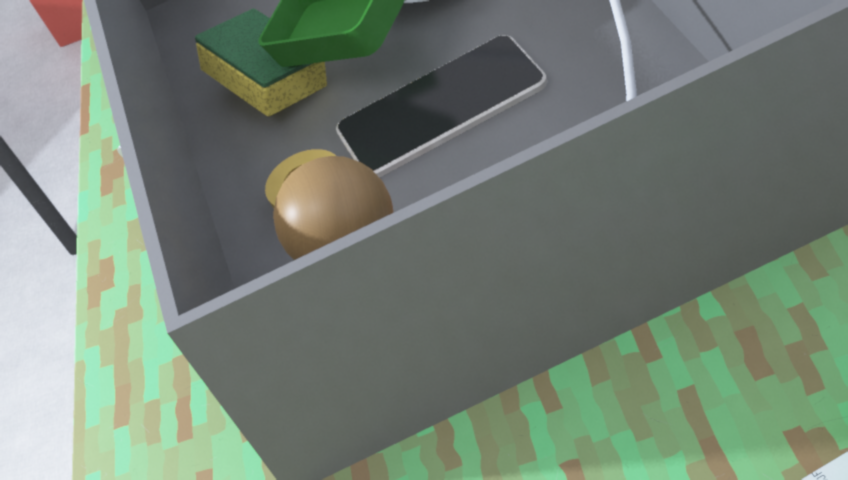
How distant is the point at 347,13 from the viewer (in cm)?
94.1

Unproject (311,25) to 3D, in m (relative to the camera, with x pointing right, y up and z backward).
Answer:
(-0.090, 0.172, -0.963)

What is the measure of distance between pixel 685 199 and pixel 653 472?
0.16 metres

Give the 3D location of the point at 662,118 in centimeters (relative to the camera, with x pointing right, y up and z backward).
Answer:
(12.7, 6.5, -64.0)

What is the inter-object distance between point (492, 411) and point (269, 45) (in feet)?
1.19

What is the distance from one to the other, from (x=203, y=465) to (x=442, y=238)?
25.1 centimetres

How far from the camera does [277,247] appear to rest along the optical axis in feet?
2.91

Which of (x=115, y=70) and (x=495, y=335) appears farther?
(x=115, y=70)

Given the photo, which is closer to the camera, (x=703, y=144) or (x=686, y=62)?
(x=703, y=144)

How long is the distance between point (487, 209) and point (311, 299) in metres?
0.10

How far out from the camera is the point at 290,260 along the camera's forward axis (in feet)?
2.87

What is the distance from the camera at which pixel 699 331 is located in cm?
73.3

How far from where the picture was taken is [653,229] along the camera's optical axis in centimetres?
69.5

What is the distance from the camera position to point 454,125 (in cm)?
90.6

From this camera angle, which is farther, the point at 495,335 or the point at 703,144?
the point at 495,335

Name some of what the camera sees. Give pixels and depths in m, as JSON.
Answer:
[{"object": "ball", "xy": [327, 203], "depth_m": 0.690}, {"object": "phone", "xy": [441, 105], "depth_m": 0.925}]

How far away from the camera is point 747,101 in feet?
2.14

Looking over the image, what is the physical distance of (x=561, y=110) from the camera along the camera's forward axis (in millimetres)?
894
